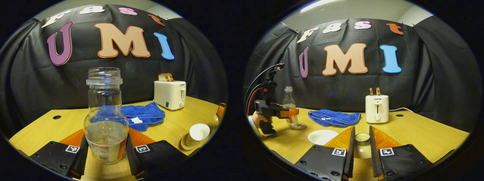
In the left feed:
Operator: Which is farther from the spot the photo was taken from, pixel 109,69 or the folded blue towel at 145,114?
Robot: The folded blue towel at 145,114
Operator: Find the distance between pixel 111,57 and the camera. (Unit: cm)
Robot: 42.7 cm
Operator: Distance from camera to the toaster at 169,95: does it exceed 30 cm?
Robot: Yep
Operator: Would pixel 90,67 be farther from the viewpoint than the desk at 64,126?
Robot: Yep
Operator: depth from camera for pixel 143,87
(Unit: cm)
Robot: 51.2 cm
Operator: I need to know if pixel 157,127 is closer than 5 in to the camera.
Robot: Nope
